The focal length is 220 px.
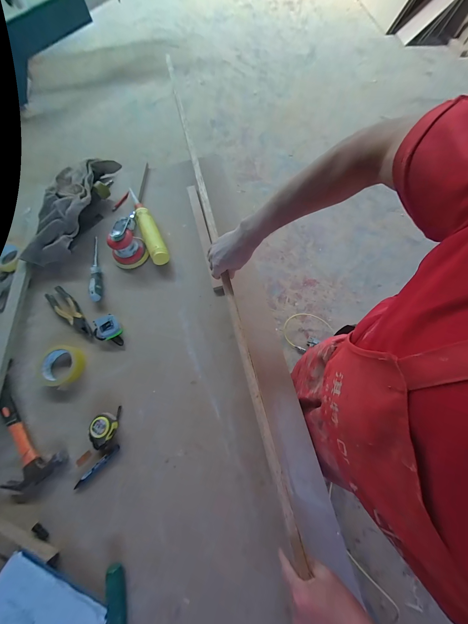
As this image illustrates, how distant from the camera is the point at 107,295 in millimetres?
653

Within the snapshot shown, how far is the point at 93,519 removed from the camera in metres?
0.446

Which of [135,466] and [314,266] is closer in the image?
[135,466]

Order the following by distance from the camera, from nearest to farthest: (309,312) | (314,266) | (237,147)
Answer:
(309,312) < (314,266) < (237,147)

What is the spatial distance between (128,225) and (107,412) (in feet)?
1.671

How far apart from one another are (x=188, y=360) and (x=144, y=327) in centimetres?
16.3

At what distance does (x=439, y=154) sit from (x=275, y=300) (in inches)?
50.32

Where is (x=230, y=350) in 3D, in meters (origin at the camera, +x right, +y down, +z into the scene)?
(-0.009, 0.104, 0.594)

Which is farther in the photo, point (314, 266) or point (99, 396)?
point (314, 266)

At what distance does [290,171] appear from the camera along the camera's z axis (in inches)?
72.02

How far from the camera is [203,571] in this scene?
0.436m

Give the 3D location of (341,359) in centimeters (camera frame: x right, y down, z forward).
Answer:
(16.4, 7.3, 33.8)

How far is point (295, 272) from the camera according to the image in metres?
1.546

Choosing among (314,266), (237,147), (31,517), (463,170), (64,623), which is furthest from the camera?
(237,147)

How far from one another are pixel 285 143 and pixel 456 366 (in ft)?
8.600

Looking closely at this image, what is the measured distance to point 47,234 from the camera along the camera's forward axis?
2.131 feet

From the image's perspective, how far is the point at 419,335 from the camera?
0.607ft

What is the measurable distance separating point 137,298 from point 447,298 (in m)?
0.669

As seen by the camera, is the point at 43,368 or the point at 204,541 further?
the point at 43,368

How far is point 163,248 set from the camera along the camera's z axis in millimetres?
657

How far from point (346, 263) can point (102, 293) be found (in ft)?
5.025

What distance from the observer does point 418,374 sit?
179mm

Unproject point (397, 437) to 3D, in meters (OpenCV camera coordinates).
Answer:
(0.152, 0.116, 0.205)
